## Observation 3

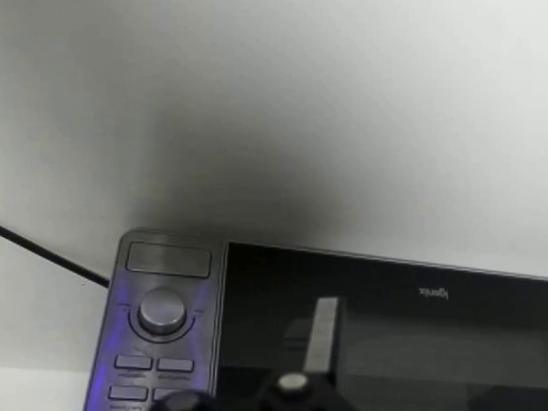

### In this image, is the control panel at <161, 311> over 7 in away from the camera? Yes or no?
yes

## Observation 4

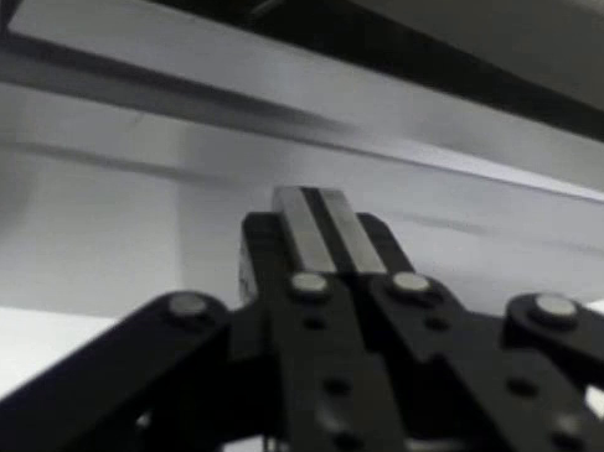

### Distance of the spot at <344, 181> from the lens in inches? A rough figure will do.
12 in

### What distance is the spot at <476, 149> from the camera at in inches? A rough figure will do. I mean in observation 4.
11 in

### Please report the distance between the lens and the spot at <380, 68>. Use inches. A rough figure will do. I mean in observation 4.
9 in

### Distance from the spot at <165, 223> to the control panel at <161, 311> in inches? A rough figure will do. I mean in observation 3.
4 in

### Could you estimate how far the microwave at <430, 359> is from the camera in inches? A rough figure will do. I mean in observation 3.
18 in

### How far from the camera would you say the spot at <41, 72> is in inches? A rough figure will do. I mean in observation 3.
16 in

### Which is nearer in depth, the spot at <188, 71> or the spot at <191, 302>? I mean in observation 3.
the spot at <188, 71>

